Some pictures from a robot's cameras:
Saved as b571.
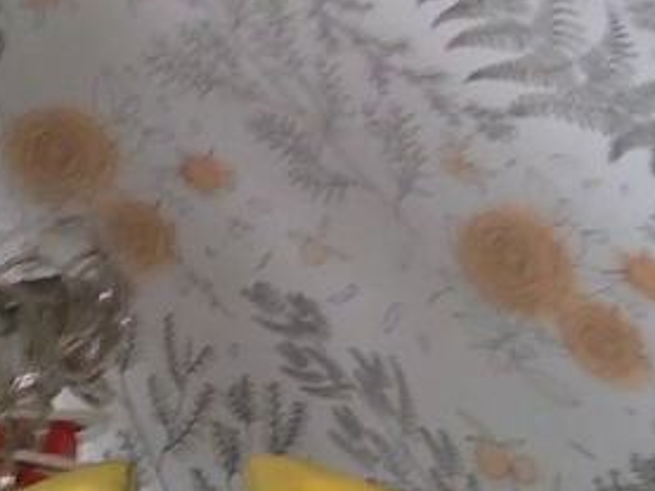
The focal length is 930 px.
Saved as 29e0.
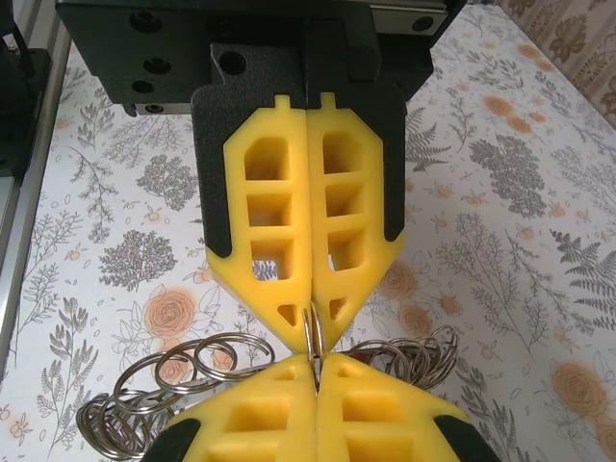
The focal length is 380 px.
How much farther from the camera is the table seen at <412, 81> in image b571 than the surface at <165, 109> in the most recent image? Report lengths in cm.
27.0 cm
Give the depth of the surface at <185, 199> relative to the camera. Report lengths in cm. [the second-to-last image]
32.9 cm
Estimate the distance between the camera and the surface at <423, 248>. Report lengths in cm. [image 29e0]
36.5 cm
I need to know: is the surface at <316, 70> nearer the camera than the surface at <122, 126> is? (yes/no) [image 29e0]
Yes
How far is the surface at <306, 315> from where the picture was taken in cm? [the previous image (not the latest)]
32.4 cm
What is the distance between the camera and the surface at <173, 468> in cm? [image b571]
28.5 cm
